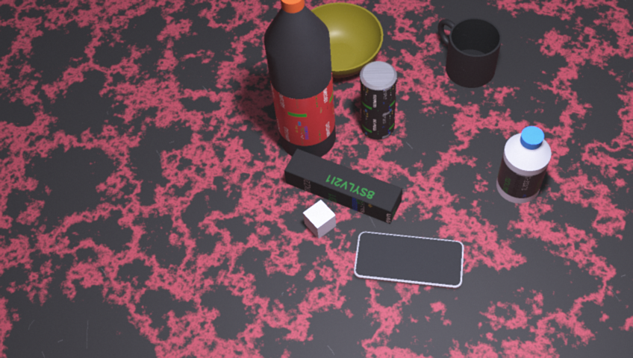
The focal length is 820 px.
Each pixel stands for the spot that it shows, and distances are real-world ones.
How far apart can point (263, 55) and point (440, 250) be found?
46.2 cm

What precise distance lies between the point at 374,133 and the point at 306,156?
0.379ft

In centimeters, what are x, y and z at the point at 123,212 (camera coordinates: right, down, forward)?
(-29.1, 5.0, 122.9)

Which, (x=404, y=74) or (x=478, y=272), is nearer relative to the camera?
(x=478, y=272)

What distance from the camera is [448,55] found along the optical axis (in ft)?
4.247

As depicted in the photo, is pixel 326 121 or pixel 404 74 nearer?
pixel 326 121

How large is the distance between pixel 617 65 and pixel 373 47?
39.6cm

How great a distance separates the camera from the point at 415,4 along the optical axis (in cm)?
141.7

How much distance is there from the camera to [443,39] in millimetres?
1341

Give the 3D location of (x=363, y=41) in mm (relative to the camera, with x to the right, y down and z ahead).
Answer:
(78, -230, 1364)

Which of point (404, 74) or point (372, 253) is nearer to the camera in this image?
point (372, 253)

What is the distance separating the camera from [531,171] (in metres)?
1.125

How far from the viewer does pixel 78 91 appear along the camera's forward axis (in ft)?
4.452

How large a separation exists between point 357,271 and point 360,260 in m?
0.018

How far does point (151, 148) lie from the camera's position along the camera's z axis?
1288 mm

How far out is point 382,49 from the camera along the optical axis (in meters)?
1.368

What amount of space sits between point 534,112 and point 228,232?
51.3 cm

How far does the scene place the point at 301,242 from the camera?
3.888 ft

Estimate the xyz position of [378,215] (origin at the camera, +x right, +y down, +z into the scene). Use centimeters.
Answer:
(9.1, 5.4, 118.7)

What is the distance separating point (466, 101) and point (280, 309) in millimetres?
453

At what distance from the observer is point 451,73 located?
51.62 inches
